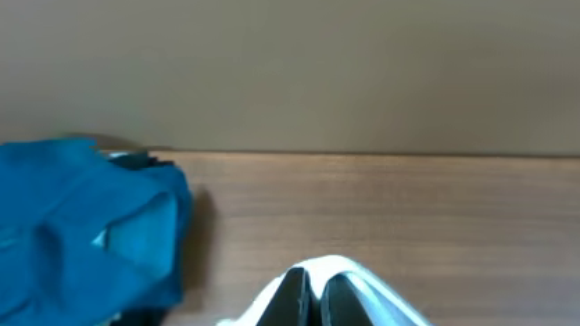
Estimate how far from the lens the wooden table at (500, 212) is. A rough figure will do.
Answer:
It's about 61 centimeters away.
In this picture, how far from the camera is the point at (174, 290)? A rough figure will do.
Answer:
52 centimeters or so.
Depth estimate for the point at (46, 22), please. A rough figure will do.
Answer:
Estimated at 46 centimeters.
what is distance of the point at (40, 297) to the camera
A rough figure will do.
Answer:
The depth is 48 centimeters.
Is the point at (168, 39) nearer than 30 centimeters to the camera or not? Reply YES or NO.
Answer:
NO
